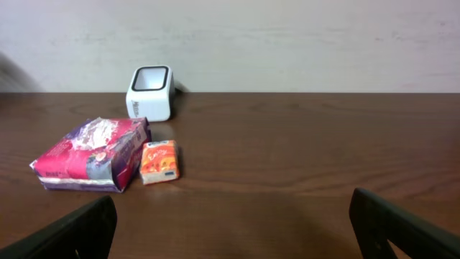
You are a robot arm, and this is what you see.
Input: Hey, are your fingertips off to the left of the box at column 90, row 162?
Output: no
Input: which side of the image does the orange bar wrapper need to move toward to line up with the gripper?
Output: right
Input: Is it true that advancing the gripper 390 mm would make its fingertips undershoot the box at column 90, row 162?
Output: no
